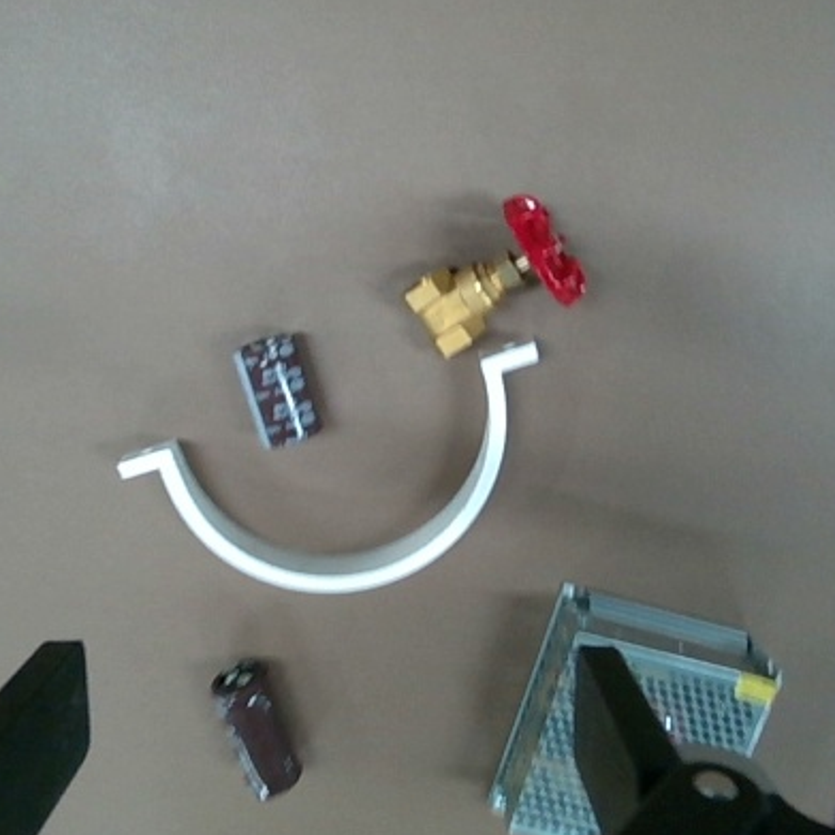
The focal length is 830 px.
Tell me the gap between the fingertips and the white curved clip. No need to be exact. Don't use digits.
two hundred thirty-three millimetres
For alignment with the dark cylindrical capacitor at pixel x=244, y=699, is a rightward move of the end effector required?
no
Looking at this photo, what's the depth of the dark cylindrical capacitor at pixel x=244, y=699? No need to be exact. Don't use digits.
four hundred three millimetres
